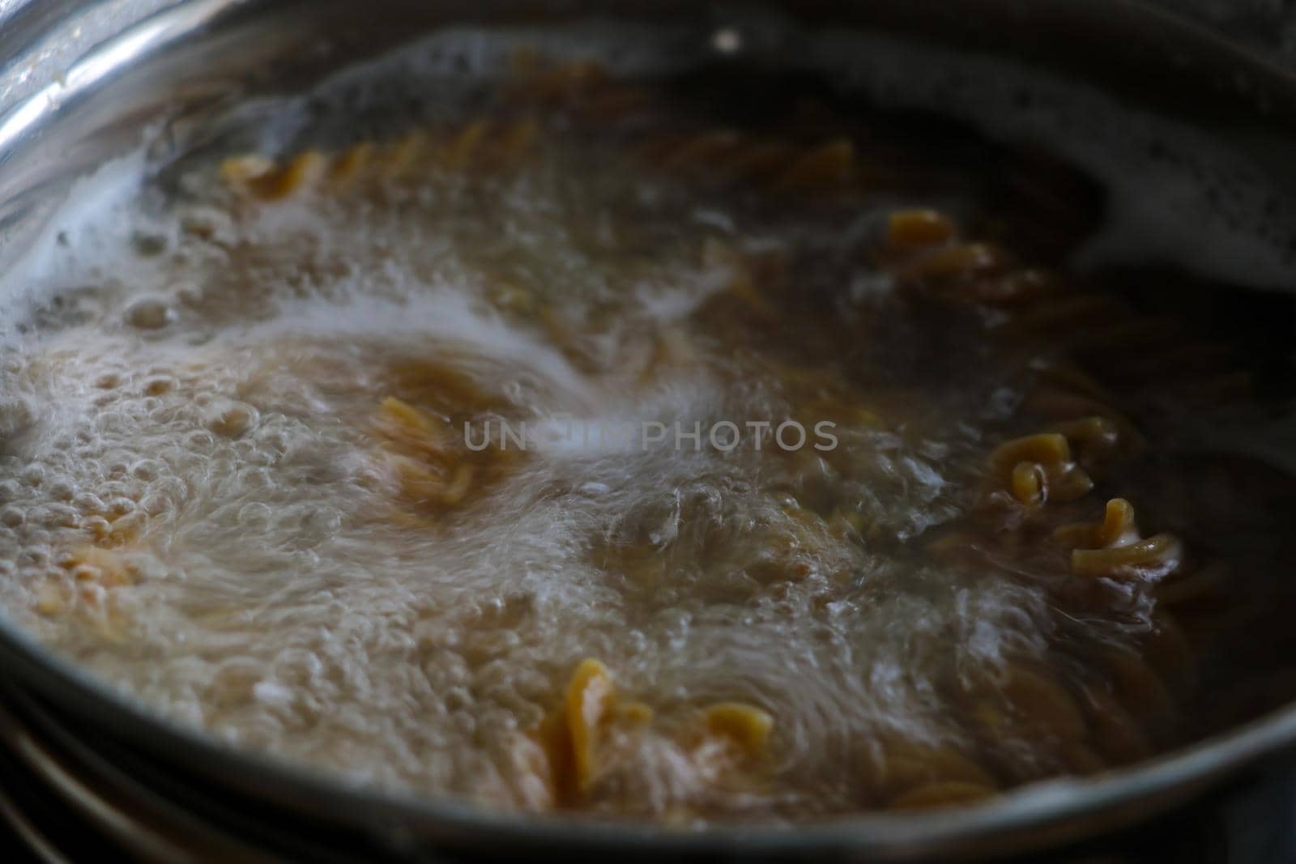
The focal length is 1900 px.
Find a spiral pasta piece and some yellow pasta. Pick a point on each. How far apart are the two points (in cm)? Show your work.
Spiral pasta piece: at (1119, 546), depth ≈ 34.8 cm
Yellow pasta: at (1040, 469), depth ≈ 36.3 cm
Offset across the image ≈ 1.8 cm
Depth offset = 36.3 − 34.8 = 1.5 cm
Distance = √(offset across the image² + depth offset²) = √(1.8² + 1.5²) = 2.3 cm
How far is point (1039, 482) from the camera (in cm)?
36.2
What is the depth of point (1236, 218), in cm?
41.6
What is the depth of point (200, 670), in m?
0.318
